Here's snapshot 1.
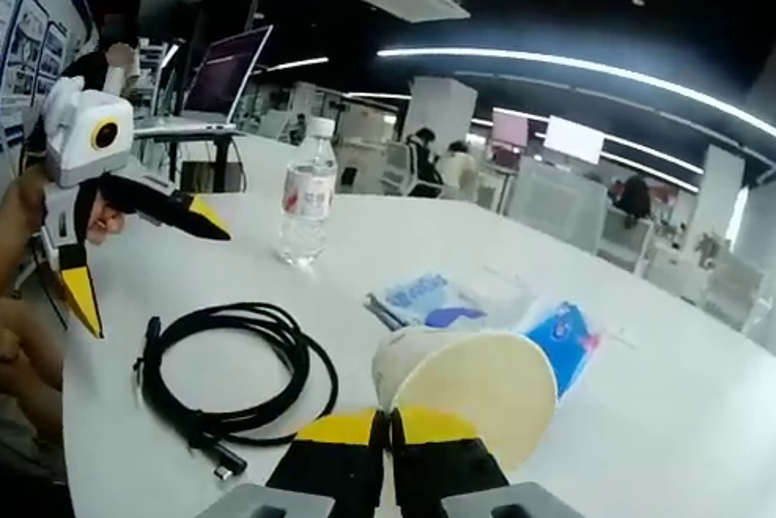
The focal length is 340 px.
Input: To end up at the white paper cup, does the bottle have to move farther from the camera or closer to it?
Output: Closer.
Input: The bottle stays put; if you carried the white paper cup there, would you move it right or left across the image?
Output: Left.
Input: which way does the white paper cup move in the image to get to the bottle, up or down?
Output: Up.
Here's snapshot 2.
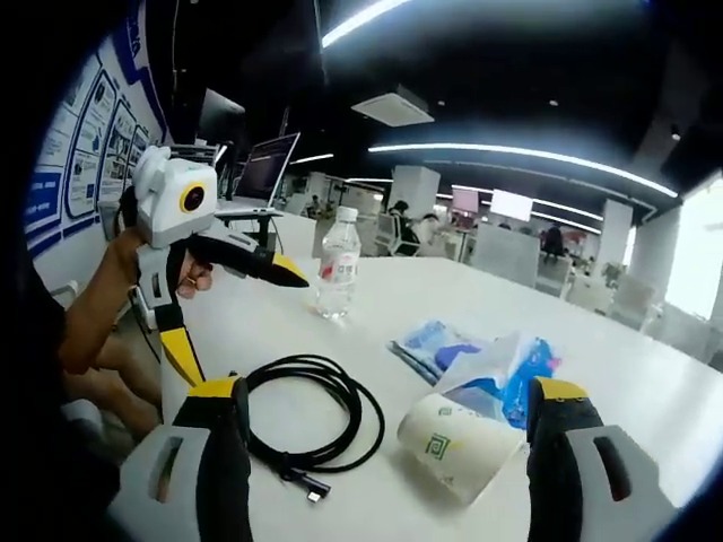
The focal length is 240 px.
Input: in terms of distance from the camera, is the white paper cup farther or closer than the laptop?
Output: Closer.
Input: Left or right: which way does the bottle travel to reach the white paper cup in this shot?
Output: Right.
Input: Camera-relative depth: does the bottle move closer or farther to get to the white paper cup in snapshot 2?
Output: Closer.
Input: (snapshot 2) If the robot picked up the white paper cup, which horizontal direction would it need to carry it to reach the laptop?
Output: Left.
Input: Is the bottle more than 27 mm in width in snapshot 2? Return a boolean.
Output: True
